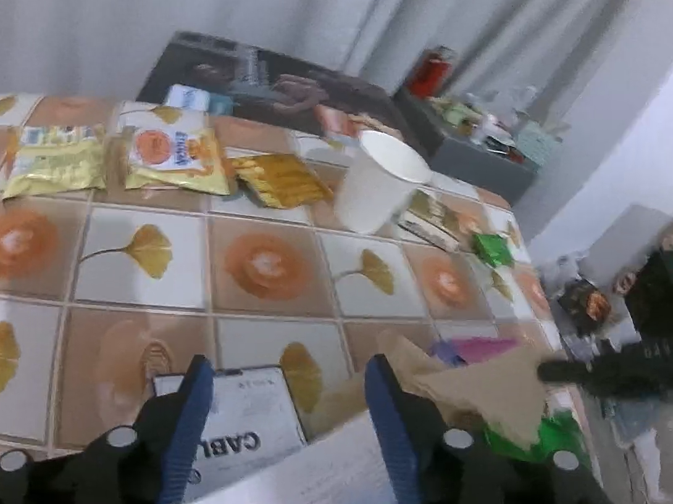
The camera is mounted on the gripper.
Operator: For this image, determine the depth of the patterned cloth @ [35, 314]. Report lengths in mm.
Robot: 203 millimetres
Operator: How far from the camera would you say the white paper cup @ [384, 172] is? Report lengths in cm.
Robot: 30.1 centimetres
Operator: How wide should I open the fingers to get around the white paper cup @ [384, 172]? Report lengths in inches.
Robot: 2.4 inches
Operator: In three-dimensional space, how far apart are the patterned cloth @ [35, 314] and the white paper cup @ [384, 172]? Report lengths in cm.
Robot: 28.2 centimetres
